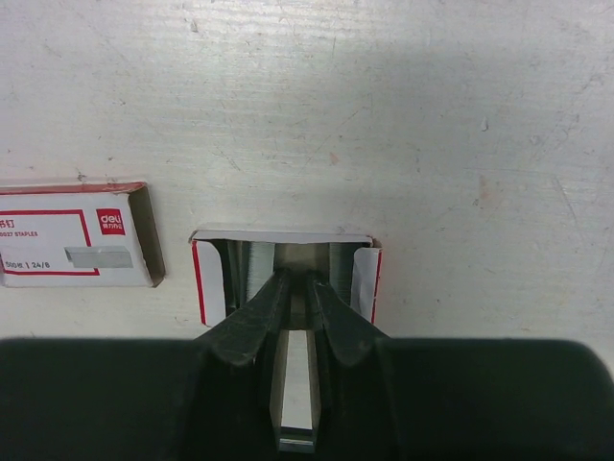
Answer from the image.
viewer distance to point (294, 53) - 4.7 in
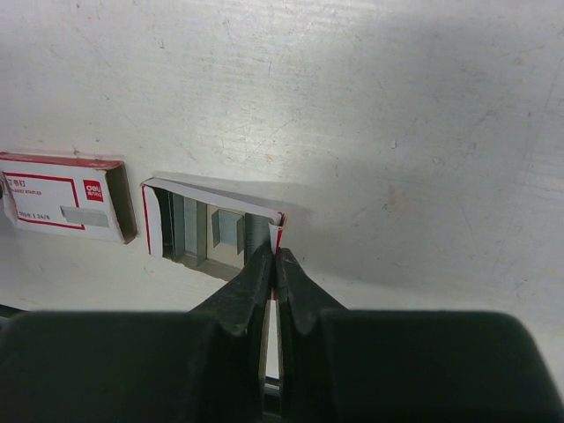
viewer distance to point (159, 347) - 1.2 in
